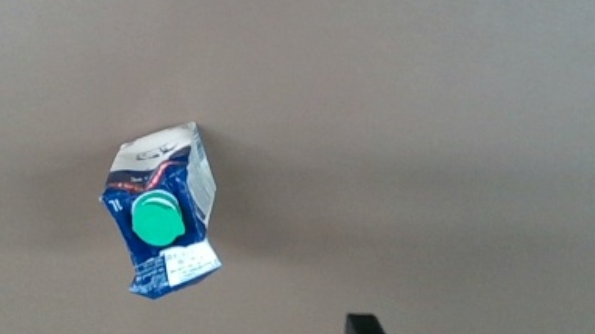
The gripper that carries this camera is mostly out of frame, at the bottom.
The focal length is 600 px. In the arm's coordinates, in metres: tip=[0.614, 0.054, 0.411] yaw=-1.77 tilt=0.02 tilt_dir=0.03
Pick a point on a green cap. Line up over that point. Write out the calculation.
Green cap: at (156, 222)
Where the gripper would land: (199, 139)
Offset right in the image: about -0.024 m
Offset up in the image: about -0.031 m
Image right, in the arm's axes = (cos(yaw), sin(yaw)) = (cos(-1.77), sin(-1.77)) = (-0.198, -0.980)
Image up, in the arm's axes = (-sin(yaw), cos(yaw)) = (0.980, -0.198)
Move = offset right * image right + offset up * image up = -0.024 * (-0.198, -0.980) + (-0.031) * (0.980, -0.198) = (-0.026, 0.030) m
Goal = tip + move = (0.614, 0.054) + (-0.026, 0.030) = (0.588, 0.084) m
Length of the move = sqrt((-0.026)^2 + 0.030^2) = 0.040 m
Lined up before moving (within 0.02 m)? 0.040 >= 0.02, so no
